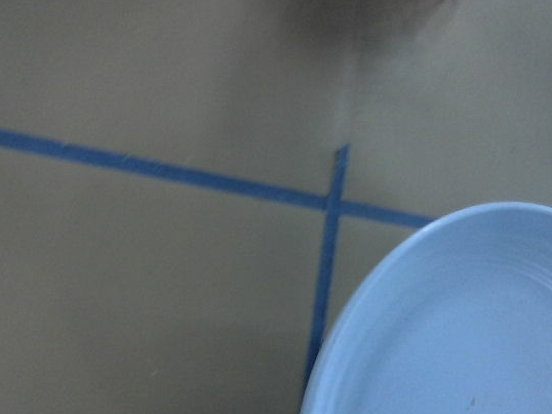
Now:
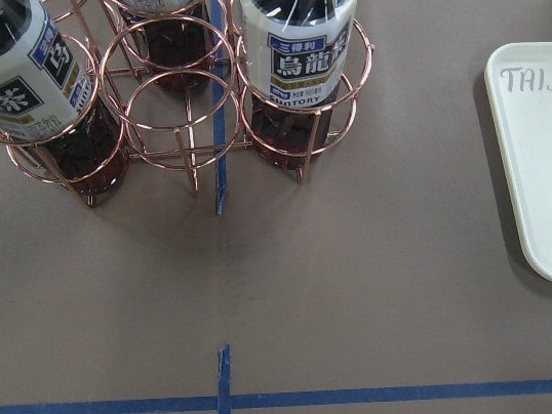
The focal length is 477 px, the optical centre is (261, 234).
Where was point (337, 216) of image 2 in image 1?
[477, 41]
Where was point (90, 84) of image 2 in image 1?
out of view
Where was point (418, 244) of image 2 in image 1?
[546, 95]
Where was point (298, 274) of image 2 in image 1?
[430, 89]
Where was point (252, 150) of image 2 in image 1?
out of view
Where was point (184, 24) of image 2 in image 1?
out of view
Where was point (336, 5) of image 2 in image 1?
out of view
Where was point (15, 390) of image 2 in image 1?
[90, 131]
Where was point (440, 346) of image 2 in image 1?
[548, 200]
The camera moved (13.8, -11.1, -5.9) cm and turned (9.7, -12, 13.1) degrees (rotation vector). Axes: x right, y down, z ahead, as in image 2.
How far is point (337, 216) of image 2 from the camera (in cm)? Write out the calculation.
In image 1: (477, 41)
Lens distortion: small
Without the rotation = (477, 41) rotated by (-9.7, 12, -13.1) degrees = (546, 57)
Disparity in x = 546 - 337 = 209 px
Pixels from centre = 546 - 261 = 285 px
Depth = (focal length · move right - pixels from centre · move ahead) / disparity = (477 · 13.8 - 285 · (-5.9)) / 209 = (6582.6 - (-1681.5)) / 209 = 8264.1 / 209 = 39.5 cm
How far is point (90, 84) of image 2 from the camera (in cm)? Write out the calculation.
In image 1: out of view, so can't triangulate
Estimated depth ≈ 30.4 cm
